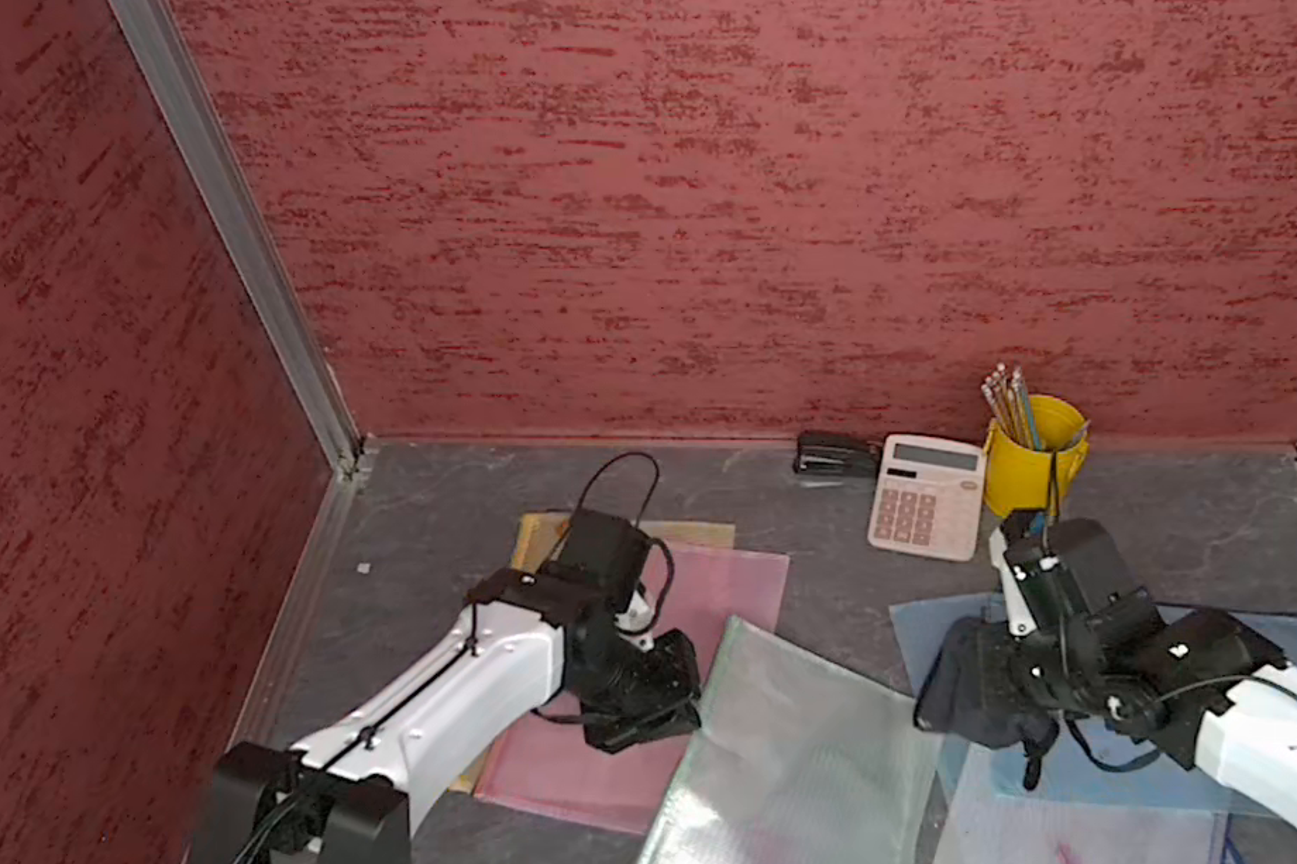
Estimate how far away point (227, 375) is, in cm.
102.4
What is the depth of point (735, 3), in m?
0.856
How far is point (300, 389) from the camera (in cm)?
116.5
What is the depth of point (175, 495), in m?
0.935
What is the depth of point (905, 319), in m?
1.115
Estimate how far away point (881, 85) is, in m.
0.912
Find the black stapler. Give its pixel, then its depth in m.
(821, 457), 1.204 m
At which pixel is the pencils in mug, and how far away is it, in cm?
(1007, 393), 105.6 cm
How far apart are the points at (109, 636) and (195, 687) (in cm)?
15.3
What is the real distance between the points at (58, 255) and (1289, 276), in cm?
113.1
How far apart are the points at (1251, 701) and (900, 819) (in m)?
0.452
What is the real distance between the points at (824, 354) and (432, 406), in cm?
47.7
